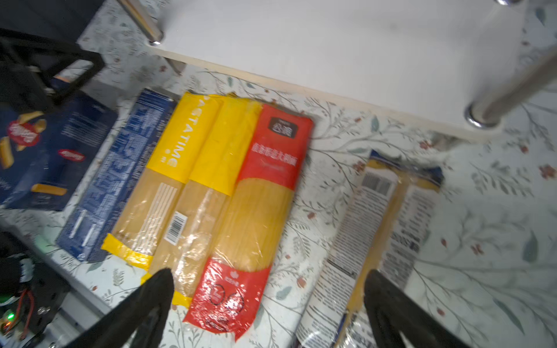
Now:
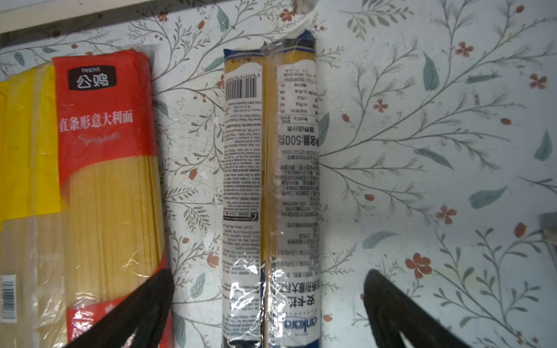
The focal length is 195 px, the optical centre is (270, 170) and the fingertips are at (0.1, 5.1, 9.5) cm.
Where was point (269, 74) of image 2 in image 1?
[402, 186]
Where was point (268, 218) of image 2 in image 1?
[363, 282]
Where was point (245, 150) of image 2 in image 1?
[363, 227]
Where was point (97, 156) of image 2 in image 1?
[265, 176]
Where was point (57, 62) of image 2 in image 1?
[266, 107]
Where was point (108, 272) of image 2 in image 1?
[240, 250]
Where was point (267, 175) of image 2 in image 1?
[373, 252]
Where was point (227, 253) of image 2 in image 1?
[323, 287]
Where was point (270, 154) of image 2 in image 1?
[381, 240]
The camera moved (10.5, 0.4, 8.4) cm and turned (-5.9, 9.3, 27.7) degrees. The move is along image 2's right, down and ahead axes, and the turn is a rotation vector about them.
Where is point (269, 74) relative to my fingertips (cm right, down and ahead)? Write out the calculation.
In image 1: (402, 186)
Lens distortion: small
Corrected for the turn = (402, 186) rotated by (5.9, -9.3, -27.7) degrees = (351, 115)
Disparity in x = 351 - 269 = 82 px
Pixels from centre = 351 - 270 = 81 px
Depth = (focal length · move right - pixels from centre · move ahead) / disparity = (195 · 10.5 - 81 · 8.4) / 82 = (2047.5 - 680.4) / 82 = 1367.1 / 82 = 16.7 cm
Right of the camera ≈ 0.0 cm
Down from the camera ≈ -7.7 cm
From the fingertips = (right, down, depth) - fingertips = (0.0, -7.7, 16.7) - (0.1, 5.1, 9.5) = (-0.1, -12.8, 7.2) cm
Would the fingertips close on that exact spot? no
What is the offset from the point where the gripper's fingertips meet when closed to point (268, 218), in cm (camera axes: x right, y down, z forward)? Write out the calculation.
In image 1: (363, 282)
Lens distortion: small
Corrected for the turn = (363, 282) rotated by (5.9, -9.3, -27.7) degrees = (356, 208)
Disparity in x = 356 - 268 = 88 px
Pixels from centre = 356 - 270 = 86 px
Depth = (focal length · move right - pixels from centre · move ahead) / disparity = (195 · 10.5 - 86 · 8.4) / 88 = (2047.5 - 722.4) / 88 = 1325.1 / 88 = 15.1 cm
Right of the camera ≈ -0.1 cm
Down from the camera ≈ 3.5 cm
From the fingertips = (right, down, depth) - fingertips = (-0.1, 3.5, 15.1) - (0.1, 5.1, 9.5) = (-0.2, -1.6, 5.6) cm
Would the fingertips close on that exact spot? no
